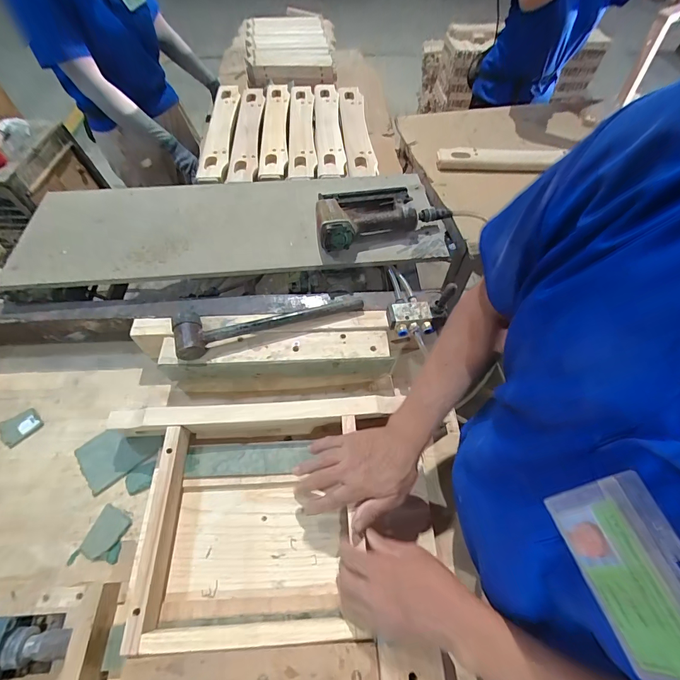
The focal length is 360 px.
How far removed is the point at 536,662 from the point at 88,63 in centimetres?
140.2

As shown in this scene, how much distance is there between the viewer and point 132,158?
115.9 centimetres

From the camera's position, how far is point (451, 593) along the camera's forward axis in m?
0.382

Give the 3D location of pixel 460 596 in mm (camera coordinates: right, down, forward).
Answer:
(127, 272, 380)

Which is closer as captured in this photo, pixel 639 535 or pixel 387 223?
pixel 639 535

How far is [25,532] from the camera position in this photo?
532 mm

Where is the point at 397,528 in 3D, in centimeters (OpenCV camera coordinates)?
(8.5, 27.8, 52.8)

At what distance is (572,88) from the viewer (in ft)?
6.847

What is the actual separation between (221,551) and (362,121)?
1.092 metres

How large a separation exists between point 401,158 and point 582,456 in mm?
1253

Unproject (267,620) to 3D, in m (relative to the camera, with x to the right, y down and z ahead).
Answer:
(-0.092, 0.356, 0.455)

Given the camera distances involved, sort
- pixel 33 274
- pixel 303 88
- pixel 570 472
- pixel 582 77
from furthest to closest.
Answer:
pixel 582 77
pixel 303 88
pixel 33 274
pixel 570 472

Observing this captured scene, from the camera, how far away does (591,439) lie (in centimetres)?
23.0

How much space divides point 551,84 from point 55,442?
5.993 feet

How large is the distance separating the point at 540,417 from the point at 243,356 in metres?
0.469

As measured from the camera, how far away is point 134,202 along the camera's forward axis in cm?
76.4

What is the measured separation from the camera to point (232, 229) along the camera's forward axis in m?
0.726

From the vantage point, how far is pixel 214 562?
504 mm

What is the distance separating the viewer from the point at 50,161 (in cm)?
152.7

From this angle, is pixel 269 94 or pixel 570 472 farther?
pixel 269 94

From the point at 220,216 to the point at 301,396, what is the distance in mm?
401

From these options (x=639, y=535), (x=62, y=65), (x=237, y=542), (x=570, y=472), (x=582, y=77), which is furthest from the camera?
(x=582, y=77)

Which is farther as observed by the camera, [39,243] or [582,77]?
[582,77]
